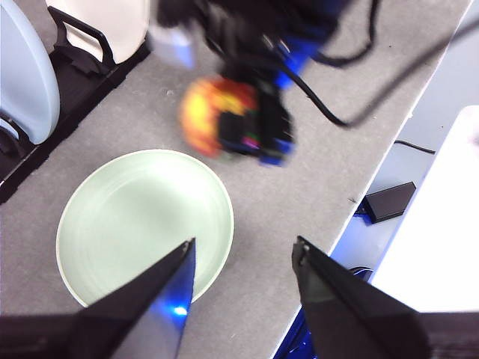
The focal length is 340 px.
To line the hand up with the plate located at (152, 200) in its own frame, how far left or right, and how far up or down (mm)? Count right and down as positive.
-117, 102
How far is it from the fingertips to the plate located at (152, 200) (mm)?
317
